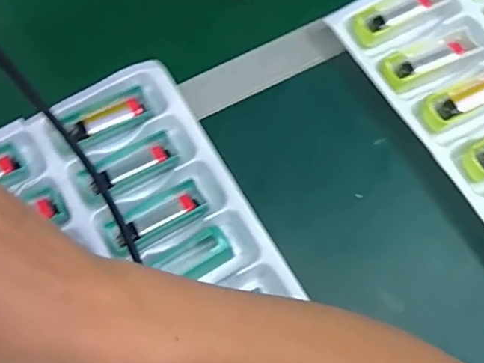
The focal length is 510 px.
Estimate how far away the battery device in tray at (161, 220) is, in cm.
40.2
